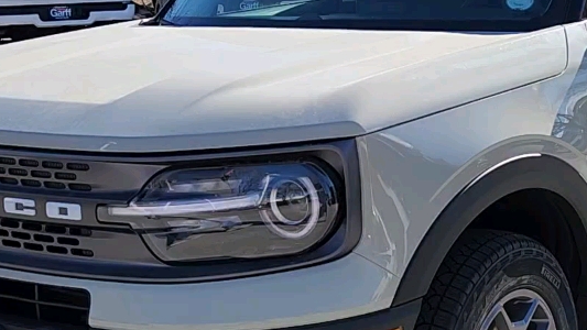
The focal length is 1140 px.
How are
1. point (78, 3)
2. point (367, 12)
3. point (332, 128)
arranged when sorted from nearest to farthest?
point (332, 128) < point (367, 12) < point (78, 3)

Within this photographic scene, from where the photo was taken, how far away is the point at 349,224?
8.59 ft

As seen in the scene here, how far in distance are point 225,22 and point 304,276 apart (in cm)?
167

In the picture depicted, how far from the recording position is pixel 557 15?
135 inches

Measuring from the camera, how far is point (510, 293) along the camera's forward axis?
304 centimetres

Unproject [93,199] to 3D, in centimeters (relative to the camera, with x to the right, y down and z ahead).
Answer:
(-46, 8, 270)

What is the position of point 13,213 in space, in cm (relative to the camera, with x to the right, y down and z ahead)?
(-68, 12, 284)

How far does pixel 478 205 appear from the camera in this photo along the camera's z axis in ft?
9.44

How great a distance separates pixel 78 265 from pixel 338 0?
1613 millimetres

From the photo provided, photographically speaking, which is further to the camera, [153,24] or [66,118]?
[153,24]

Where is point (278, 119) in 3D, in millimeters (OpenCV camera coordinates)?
(-34, -105, 2630)

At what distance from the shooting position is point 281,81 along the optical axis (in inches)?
111

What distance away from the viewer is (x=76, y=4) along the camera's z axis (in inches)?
576

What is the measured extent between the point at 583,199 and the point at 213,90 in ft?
3.85

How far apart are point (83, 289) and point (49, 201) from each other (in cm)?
23

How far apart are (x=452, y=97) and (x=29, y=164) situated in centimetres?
106

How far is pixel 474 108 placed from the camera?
2.94m

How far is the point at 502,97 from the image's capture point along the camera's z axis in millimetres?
3026

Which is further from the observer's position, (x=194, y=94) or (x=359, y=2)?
(x=359, y=2)

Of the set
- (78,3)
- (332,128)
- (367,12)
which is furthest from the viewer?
(78,3)

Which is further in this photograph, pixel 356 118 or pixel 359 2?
pixel 359 2

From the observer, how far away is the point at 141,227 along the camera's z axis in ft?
8.74

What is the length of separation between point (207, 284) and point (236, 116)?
15.5 inches
